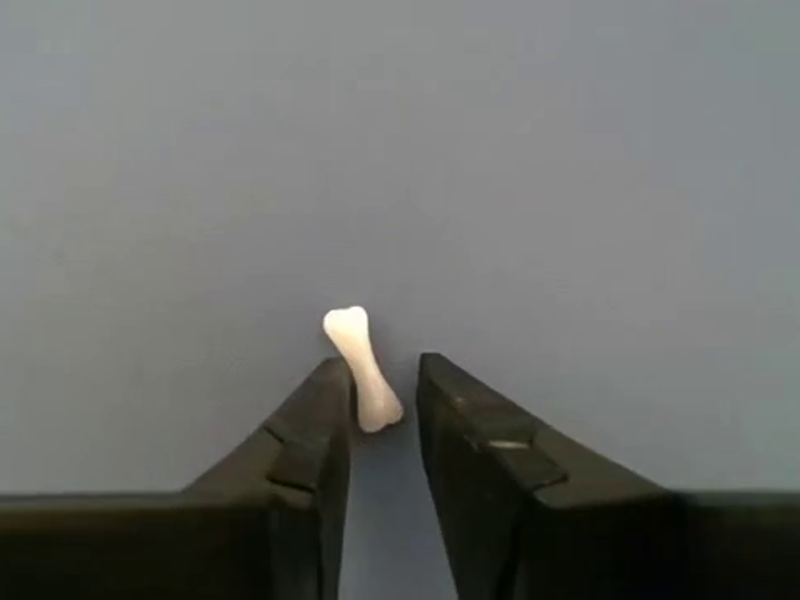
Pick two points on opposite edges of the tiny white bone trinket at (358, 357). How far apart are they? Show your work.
Real span ≈ 2.6 cm
Endpoints: (341, 308), (384, 426)
Span in the image = √((384 - 341)² + (426 - 308)²) = 126 px
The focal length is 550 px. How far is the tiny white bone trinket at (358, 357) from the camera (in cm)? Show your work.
Distance from the camera = focal length · real span / span in the image = 550 · 2.6 / 126 = 11.3 cm
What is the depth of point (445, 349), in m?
0.114
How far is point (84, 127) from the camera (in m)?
0.130
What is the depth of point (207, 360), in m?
0.118
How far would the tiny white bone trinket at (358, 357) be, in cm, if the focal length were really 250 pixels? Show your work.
Distance from the camera = focal length · real span / span in the image = 250 · 2.6 / 126 = 5.2 cm
